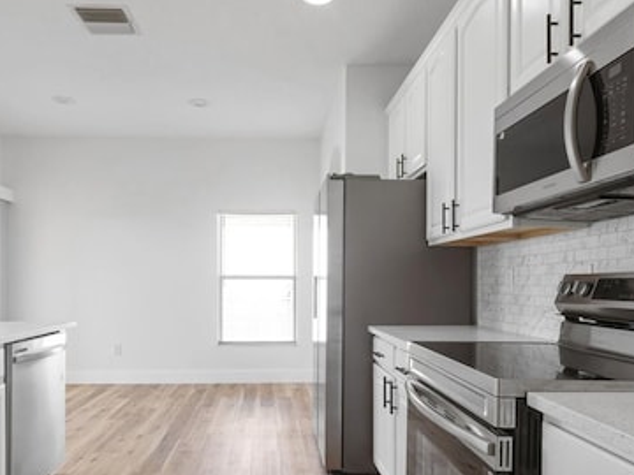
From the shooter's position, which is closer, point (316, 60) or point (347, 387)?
point (347, 387)

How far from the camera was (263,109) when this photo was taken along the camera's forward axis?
5024 mm

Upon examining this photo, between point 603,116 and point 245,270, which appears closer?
point 603,116

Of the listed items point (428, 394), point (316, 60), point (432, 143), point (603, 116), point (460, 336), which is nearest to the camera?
point (603, 116)

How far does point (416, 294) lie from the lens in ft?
10.1

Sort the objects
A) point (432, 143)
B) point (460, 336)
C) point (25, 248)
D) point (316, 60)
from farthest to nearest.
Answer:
point (25, 248) → point (316, 60) → point (432, 143) → point (460, 336)

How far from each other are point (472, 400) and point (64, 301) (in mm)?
5338

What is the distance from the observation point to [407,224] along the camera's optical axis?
3.09 metres

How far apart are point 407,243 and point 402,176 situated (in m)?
0.59

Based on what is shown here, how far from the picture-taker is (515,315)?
8.55 ft

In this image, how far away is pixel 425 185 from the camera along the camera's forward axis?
311 centimetres

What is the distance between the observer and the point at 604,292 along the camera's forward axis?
69.4 inches

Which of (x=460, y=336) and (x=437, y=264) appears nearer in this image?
(x=460, y=336)

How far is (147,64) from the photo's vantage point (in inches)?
157

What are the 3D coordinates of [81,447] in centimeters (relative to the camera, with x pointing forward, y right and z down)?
(354, -157, 140)

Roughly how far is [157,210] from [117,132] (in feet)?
2.90

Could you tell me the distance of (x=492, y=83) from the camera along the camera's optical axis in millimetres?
2193

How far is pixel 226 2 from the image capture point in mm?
3137

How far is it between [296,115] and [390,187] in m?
2.32

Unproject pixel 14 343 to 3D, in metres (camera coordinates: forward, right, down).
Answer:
(2.53, -1.43, 0.51)

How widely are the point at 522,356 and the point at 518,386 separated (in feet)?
1.68

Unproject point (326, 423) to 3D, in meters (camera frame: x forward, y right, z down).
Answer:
(3.12, 0.05, 1.07)

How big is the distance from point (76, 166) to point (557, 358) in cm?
541
